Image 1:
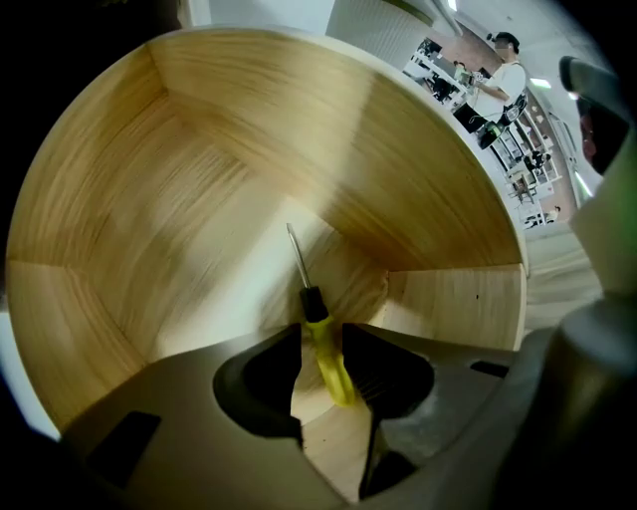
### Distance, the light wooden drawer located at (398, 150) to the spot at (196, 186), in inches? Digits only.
5.4

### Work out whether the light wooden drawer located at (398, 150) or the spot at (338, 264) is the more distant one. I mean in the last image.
spot at (338, 264)

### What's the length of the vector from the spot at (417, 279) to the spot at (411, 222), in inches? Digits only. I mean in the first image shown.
2.0

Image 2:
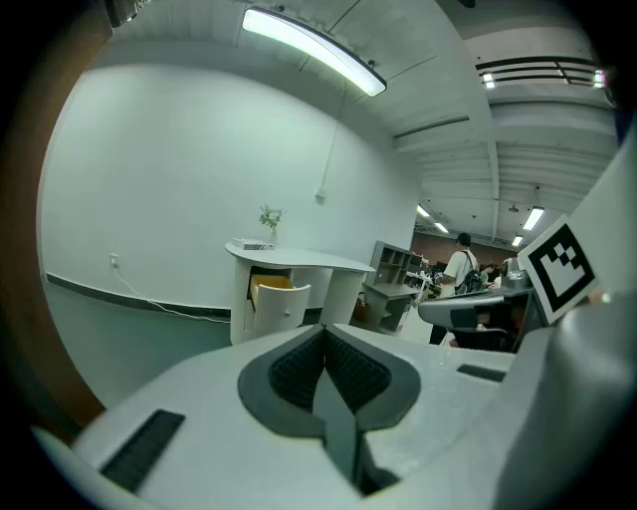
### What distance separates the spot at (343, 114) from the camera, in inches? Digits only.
49.9

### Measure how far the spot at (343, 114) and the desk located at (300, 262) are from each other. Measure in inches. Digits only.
65.2

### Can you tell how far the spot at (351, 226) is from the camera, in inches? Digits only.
64.7

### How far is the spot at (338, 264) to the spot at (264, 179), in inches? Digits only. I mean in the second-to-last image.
3.4

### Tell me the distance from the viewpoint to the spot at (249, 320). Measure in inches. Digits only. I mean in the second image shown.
33.0

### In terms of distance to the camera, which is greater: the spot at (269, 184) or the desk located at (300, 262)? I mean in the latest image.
spot at (269, 184)

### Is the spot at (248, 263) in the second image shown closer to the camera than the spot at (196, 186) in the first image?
No

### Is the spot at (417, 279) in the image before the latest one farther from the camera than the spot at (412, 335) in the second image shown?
No

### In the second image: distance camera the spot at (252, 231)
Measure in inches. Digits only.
46.0

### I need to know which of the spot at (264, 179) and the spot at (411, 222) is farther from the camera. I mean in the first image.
spot at (264, 179)

